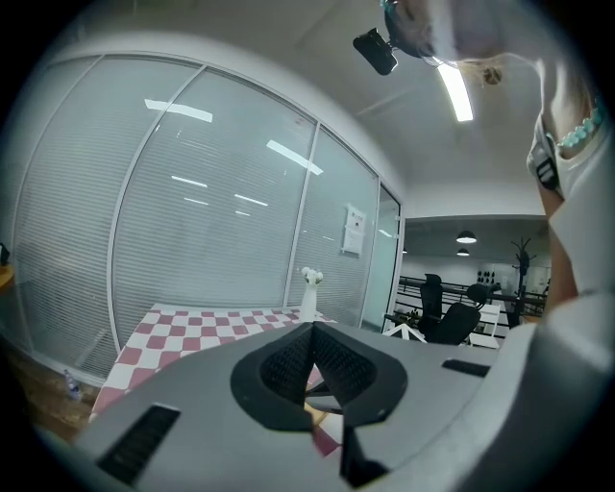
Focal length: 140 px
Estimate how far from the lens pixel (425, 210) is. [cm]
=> Approximately 201.4 cm.
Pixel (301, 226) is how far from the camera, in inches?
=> Roughly 41.9 in.
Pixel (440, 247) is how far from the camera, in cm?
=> Approximately 373.7 cm.
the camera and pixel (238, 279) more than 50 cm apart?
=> yes
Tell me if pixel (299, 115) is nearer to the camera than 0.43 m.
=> no
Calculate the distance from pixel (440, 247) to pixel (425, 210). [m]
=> 2.901 m or so.
